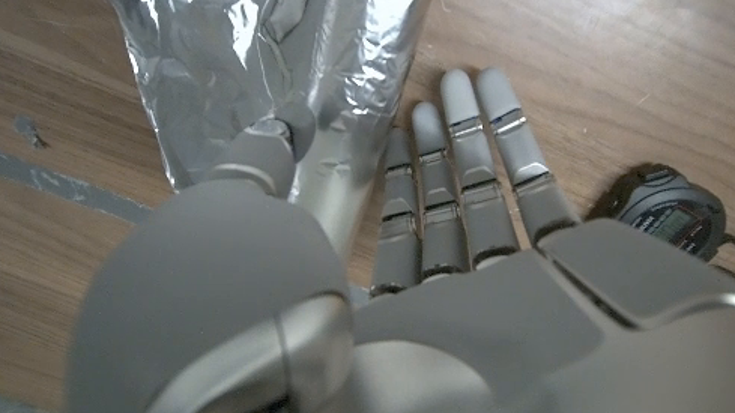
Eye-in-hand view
Comparing the spot at pixel (x=60, y=35) and the spot at pixel (x=507, y=122), the more distant object is the spot at pixel (x=60, y=35).
The distance separating the spot at pixel (x=2, y=68) and the spot at pixel (x=507, y=122) is roughly 27.1 cm.
Relative to the camera, the spot at pixel (x=591, y=15) sits at a depth of 14.8 cm.
The z-distance from the camera to the spot at pixel (x=27, y=132) is 21.8 cm.
The direct distance between the spot at pixel (x=131, y=221) and the spot at pixel (x=27, y=132) works out to 7.2 cm.
Measured from the camera, the spot at pixel (x=131, y=221) is 24.1 cm away.
